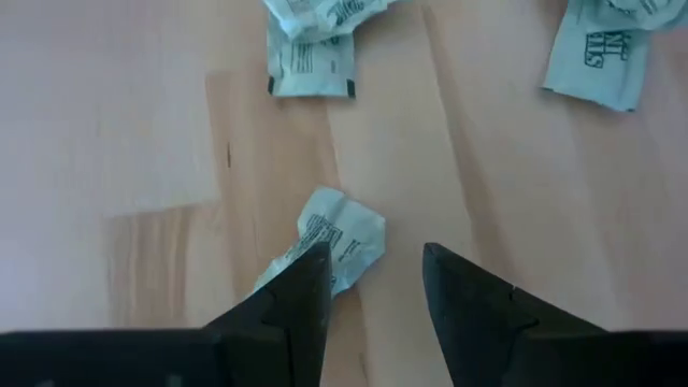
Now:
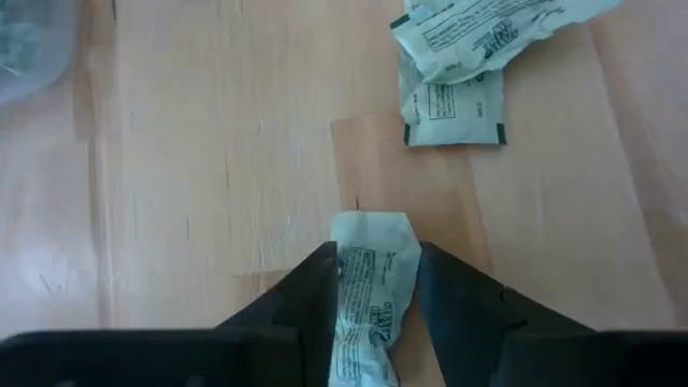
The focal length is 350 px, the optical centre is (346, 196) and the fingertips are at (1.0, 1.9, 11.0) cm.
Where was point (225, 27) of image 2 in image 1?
out of view
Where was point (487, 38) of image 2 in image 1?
[338, 6]
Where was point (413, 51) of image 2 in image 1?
[278, 13]
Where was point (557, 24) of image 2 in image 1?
[391, 0]
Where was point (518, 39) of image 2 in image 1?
[364, 10]
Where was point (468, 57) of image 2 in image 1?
[323, 22]
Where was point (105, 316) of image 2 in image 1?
out of view
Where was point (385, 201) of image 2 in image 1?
[254, 149]
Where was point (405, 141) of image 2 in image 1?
[269, 91]
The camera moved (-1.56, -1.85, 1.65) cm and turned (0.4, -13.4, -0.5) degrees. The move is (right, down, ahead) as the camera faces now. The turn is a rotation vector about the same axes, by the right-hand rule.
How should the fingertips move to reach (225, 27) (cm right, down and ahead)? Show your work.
Same point in image 1: out of view, so can't triangulate
Depth ≈ 13.4 cm
Right of the camera = (x - centre x) × depth / focal length = (225 - 346) × 13.4 / 350 = -4.6 cm
Down from the camera = (y - centre y) × depth / focal length = (27 - 196) × 13.4 / 350 = -6.5 cm
From the fingertips = (right, down, depth) - fingertips = (-4.6, -6.5, 13.4) - (1.0, 1.9, 11.0) = (-5.6, -8.4, 2.4) cm
If I closed now, would that point be between the fingertips? no
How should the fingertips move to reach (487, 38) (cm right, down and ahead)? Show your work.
Same point in image 1: (338, 6)
Lens distortion: small
Without the rotation = (338, 6) rotated by (-0.4, 13.4, 0.5) degrees = (423, 5)
Shift in x = 423 - 487 = -64 px
Pixels from centre = 423 - 346 = 77 px
Depth = (focal length × move right - pixels from centre × move ahead) / shift = (350 × (-1.56) - 77 × 1.65) / (-64) = (-546 - 127.05) / (-64) = -673.05 / (-64) = 10.5 cm
Right of the camera = (x - centre x) × depth / focal length = (487 - 346) × 10.5 / 350 = 4.2 cm
Down from the camera = (y - centre y) × depth / focal length = (38 - 196) × 10.5 / 350 = -4.7 cm
From the fingertips = (right, down, depth) - fingertips = (4.2, -4.7, 10.5) - (1.0, 1.9, 11.0) = (3.2, -6.6, -0.5) cm
If I closed now, would that point be between the fingertips? no
